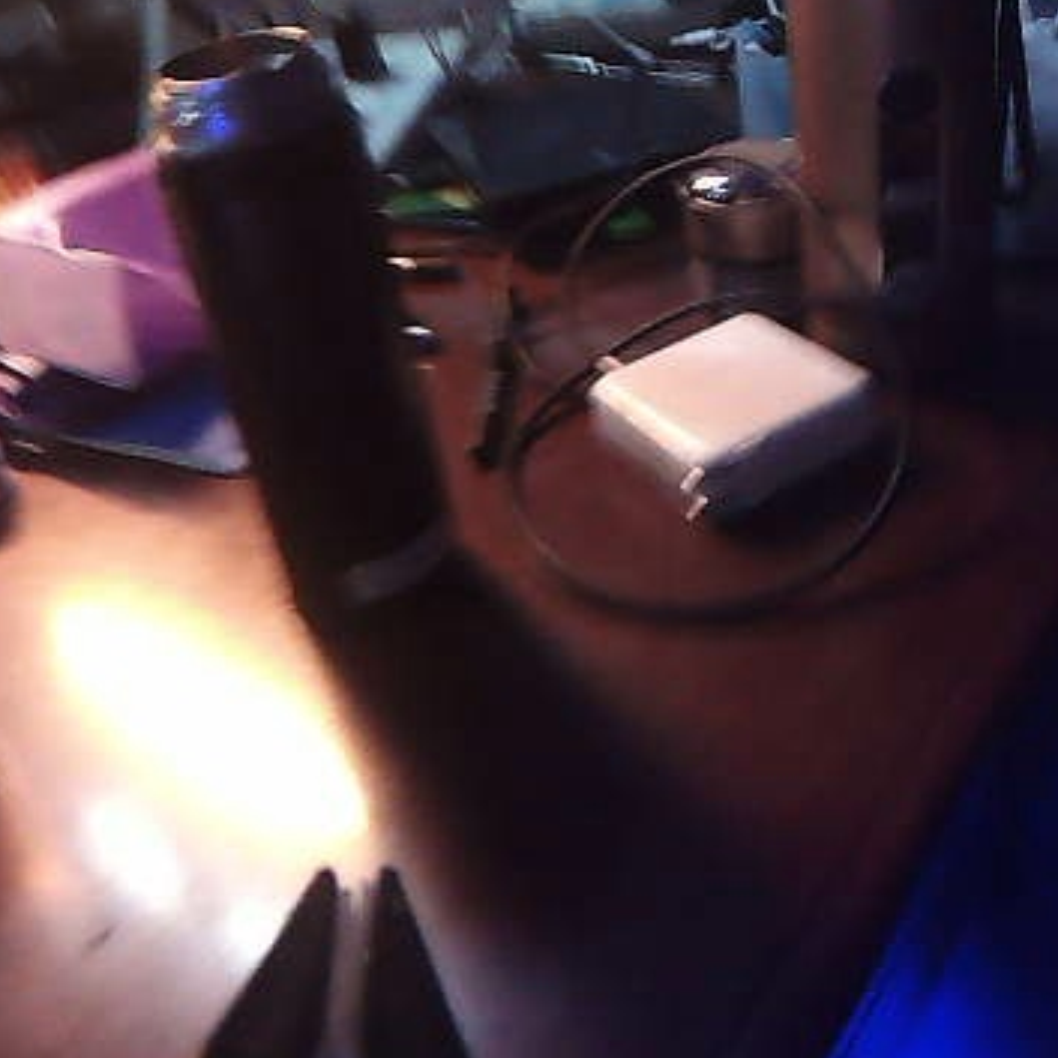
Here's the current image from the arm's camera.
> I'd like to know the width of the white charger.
88 millimetres.
